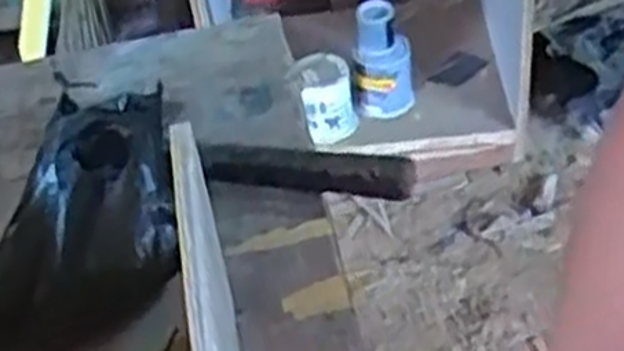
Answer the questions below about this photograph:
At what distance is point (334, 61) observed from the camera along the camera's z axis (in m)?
2.09

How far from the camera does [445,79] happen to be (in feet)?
7.22

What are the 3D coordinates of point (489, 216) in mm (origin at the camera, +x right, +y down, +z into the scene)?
(354, 82, 2112)

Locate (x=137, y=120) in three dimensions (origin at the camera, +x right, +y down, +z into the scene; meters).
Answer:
(-0.131, -0.041, 0.775)

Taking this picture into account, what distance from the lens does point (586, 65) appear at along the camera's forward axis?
2.23m

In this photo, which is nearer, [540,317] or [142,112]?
[142,112]

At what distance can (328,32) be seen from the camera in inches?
97.38

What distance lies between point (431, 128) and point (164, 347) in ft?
4.66

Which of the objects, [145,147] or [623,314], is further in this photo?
[145,147]

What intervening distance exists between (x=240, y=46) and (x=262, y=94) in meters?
0.08

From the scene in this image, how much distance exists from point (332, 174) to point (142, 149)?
8.43 inches

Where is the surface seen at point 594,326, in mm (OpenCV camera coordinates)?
(129, 69, 488)

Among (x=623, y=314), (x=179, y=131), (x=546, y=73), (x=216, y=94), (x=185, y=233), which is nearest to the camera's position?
(x=623, y=314)

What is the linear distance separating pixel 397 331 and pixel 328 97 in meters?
0.49

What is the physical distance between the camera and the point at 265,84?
1.09m

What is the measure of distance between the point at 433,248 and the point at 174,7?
1.19 metres

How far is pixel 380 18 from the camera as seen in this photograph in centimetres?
207.2

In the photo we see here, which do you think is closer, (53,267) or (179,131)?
(179,131)

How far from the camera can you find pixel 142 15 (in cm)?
273.3

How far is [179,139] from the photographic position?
69.8 centimetres

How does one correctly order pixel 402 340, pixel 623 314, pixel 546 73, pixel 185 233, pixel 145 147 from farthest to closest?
pixel 546 73, pixel 402 340, pixel 145 147, pixel 185 233, pixel 623 314

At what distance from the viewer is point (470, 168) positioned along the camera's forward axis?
2.10 meters

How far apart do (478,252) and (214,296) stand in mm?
1440
